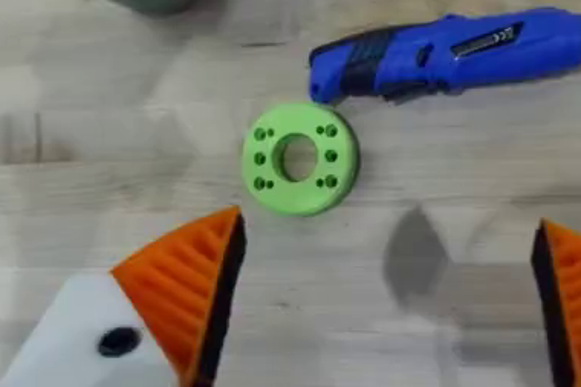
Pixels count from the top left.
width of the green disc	9 cm
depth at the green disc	42 cm
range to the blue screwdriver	38 cm
